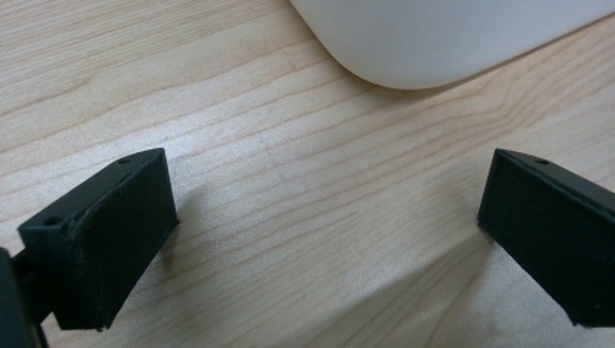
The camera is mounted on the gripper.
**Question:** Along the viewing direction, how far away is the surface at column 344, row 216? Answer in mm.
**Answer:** Approximately 98 mm.

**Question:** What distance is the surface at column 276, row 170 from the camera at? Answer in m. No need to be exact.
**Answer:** Close to 0.10 m.

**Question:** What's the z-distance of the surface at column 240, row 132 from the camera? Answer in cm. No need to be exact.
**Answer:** Close to 11 cm.

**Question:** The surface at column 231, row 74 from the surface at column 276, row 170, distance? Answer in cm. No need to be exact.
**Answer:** 4 cm or so.

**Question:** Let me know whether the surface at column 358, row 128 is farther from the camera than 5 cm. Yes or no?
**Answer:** yes

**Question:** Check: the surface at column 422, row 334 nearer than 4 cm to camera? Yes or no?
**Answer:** no

